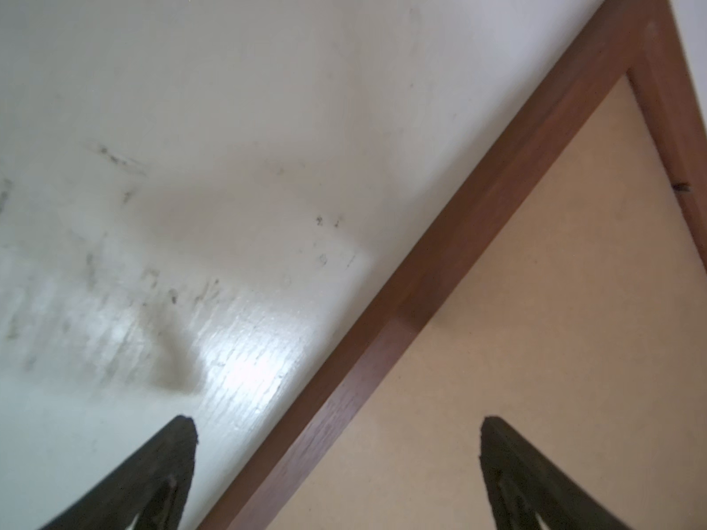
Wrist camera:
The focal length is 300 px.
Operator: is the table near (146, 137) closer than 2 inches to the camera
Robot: nope
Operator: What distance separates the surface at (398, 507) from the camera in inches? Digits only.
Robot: 6.0
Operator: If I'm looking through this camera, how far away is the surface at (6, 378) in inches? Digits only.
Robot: 3.3
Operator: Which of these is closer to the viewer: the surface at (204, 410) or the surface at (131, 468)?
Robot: surface at (131, 468)
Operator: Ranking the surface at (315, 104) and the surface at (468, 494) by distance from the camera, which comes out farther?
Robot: surface at (468, 494)
